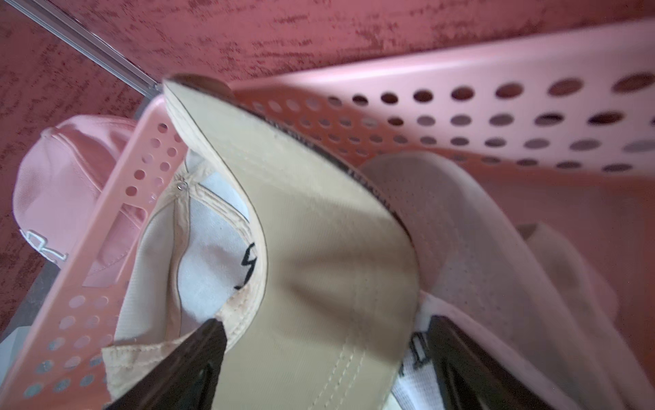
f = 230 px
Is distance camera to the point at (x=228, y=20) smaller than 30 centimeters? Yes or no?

yes

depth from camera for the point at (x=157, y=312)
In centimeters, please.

about 17.9 centimeters

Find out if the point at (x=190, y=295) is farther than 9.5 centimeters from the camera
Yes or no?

yes

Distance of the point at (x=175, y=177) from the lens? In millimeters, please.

about 228 millimeters

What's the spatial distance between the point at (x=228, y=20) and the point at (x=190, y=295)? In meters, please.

about 0.229 meters

